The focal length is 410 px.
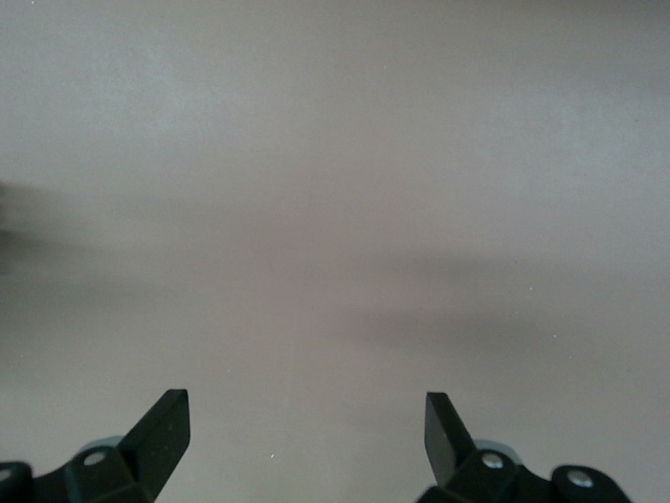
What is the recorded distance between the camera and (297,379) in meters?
0.543

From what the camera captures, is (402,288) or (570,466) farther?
(402,288)

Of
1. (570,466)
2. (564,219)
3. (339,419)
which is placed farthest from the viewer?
(339,419)

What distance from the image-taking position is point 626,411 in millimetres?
565

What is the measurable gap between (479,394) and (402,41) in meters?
0.462

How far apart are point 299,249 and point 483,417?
1.141ft

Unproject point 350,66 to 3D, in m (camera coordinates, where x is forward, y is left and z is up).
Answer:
(0.459, -0.014, 0.212)

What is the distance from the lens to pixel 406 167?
486 millimetres

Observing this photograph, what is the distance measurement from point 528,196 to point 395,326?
233 mm

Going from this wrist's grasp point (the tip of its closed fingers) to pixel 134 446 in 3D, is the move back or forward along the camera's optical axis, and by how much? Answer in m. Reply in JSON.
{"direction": "back", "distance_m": 0.051}

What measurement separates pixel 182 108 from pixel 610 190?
1.727ft

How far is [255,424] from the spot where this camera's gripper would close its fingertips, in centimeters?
44.3

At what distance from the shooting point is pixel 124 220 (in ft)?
1.606

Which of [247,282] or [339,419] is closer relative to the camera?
[247,282]

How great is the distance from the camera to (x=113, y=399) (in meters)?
0.542

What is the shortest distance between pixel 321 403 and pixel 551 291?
339 millimetres

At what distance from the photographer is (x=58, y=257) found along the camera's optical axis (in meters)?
0.497

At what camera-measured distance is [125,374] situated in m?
0.535

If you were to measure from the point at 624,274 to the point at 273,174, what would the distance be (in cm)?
46.7

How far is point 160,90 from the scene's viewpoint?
0.459 meters

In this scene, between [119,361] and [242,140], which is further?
[119,361]

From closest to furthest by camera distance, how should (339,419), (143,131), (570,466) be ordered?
(570,466)
(143,131)
(339,419)

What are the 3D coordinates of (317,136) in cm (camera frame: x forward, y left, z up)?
(47.5, 2.3, 13.6)

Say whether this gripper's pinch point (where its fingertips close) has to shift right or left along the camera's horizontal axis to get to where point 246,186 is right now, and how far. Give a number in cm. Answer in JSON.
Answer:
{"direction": "left", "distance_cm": 9.8}

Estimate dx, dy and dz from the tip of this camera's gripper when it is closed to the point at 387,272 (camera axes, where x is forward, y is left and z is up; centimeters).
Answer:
(35.0, -7.4, 3.5)

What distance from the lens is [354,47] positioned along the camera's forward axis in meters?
0.455

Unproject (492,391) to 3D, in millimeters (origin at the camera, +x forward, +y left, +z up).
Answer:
(555, -213, -190)
